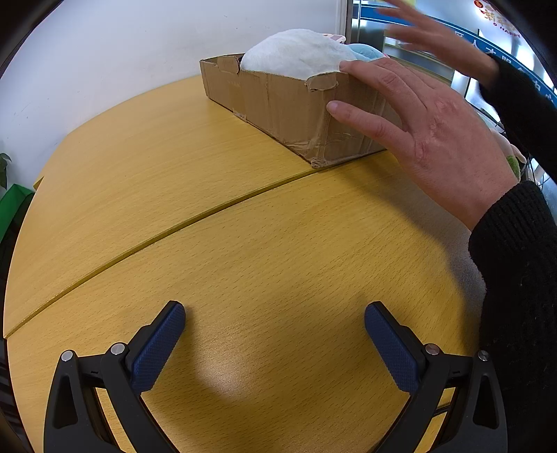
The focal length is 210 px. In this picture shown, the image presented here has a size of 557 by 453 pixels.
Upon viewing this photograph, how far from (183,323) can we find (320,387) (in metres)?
0.078

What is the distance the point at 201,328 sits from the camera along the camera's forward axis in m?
0.103

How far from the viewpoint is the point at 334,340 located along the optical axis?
99 mm

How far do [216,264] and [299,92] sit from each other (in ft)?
0.463

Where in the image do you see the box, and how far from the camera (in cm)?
(278,101), 16.5 cm

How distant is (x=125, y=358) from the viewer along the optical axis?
0.057m

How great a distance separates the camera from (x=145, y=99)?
0.433 m

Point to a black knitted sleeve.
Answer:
(513,250)

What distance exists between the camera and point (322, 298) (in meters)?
0.114

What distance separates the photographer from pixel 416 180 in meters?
0.112

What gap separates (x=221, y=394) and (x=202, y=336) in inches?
1.29

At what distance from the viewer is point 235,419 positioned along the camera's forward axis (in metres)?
0.075

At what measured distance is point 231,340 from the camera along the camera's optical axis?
0.328 ft

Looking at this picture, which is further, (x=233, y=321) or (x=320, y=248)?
(x=320, y=248)

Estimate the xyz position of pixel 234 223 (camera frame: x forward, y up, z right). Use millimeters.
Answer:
(145, 11, -28)

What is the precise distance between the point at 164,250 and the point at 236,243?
0.169 ft

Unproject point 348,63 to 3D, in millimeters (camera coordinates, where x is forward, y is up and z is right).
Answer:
(101, 119, 49)

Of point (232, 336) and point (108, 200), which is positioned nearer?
point (232, 336)

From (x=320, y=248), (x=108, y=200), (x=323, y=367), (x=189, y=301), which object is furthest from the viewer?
(x=108, y=200)
